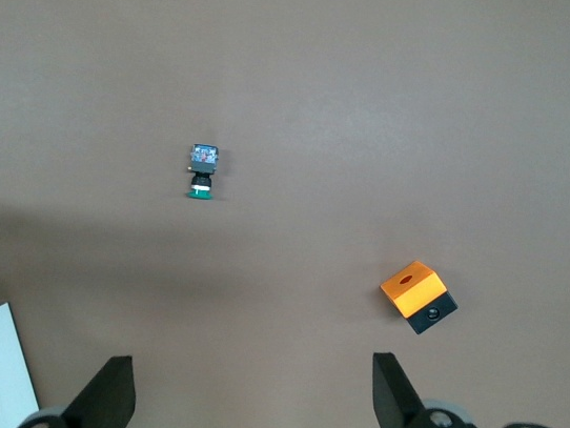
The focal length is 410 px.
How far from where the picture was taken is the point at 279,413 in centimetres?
67.2

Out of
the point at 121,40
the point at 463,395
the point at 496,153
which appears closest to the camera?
the point at 121,40

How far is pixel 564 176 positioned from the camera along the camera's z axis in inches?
25.15

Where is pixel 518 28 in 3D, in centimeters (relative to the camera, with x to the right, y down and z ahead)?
(35.2, -27.8, 60.9)

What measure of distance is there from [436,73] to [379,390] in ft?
1.887

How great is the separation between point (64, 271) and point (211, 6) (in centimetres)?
46.2

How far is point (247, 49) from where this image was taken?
1.969ft

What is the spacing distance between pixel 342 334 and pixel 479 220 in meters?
0.283

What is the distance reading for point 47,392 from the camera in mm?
651

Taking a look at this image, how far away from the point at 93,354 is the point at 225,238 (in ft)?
0.944

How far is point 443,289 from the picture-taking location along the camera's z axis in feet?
1.884

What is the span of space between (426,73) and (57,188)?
588 mm

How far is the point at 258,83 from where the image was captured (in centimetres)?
60.7

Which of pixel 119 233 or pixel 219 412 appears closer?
pixel 119 233

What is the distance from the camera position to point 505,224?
645 mm

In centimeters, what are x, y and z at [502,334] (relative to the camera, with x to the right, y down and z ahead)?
(35.7, 19.9, 66.8)

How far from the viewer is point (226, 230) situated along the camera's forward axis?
631 mm

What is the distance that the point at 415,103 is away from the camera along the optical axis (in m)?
0.618

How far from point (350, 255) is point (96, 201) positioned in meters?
0.403

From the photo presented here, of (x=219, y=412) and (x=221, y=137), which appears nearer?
(x=221, y=137)

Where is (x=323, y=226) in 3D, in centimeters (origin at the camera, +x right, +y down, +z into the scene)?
(6.0, 2.0, 63.6)

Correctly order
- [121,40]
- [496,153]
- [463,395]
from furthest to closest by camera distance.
1. [463,395]
2. [496,153]
3. [121,40]
